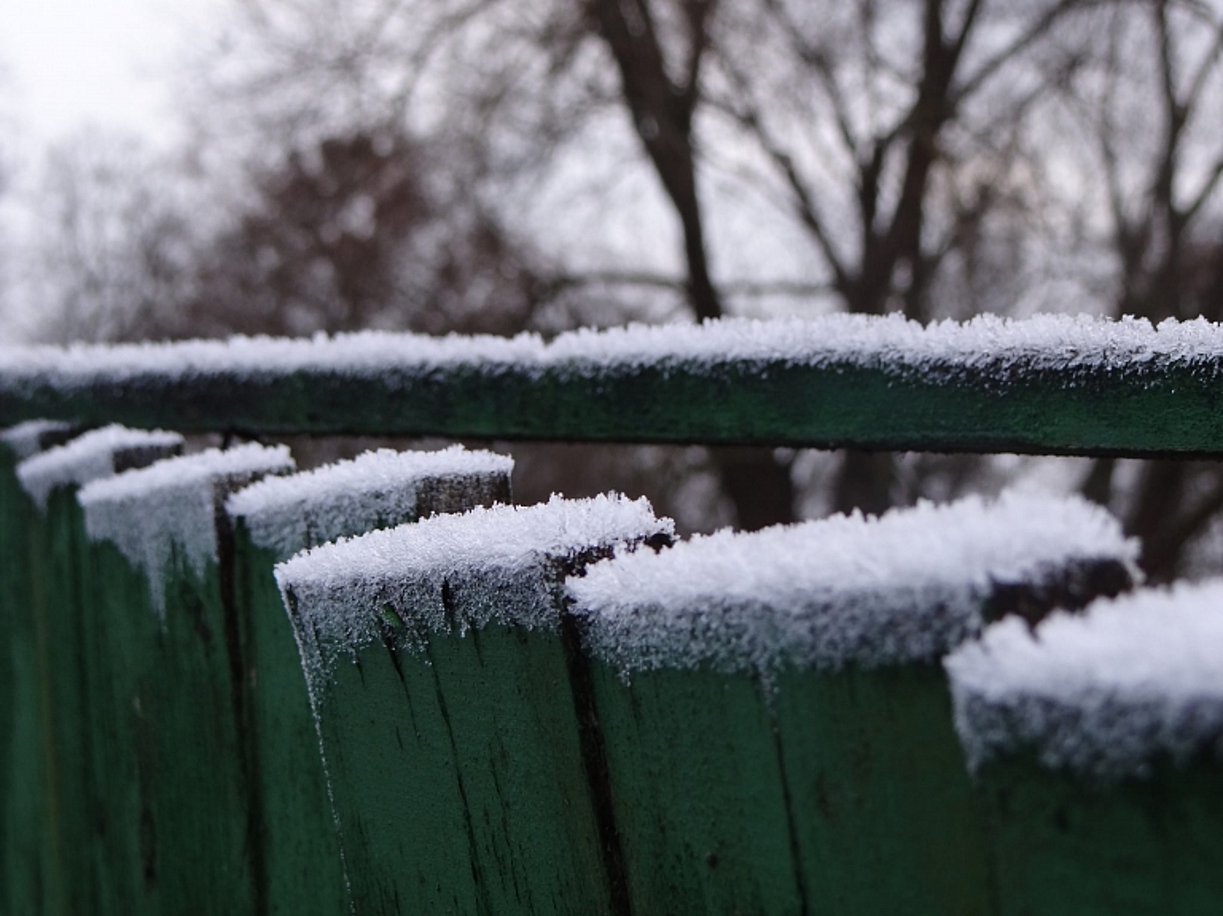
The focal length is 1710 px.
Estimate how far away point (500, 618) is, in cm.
39.0
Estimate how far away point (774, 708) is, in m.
0.33
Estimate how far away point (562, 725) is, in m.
0.39
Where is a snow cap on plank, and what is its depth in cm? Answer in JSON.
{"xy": [835, 583], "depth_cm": 30.6}
